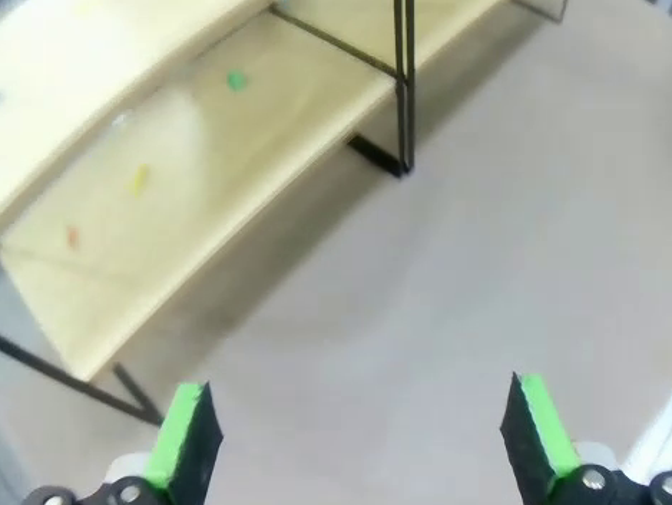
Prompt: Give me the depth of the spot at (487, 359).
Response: 518 millimetres

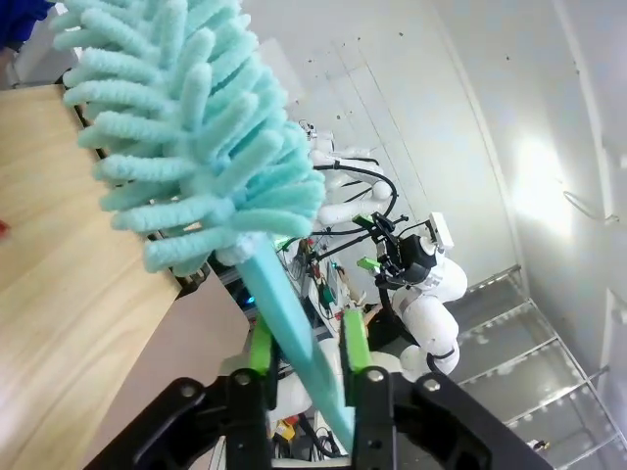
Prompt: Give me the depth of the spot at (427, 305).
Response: 730 millimetres

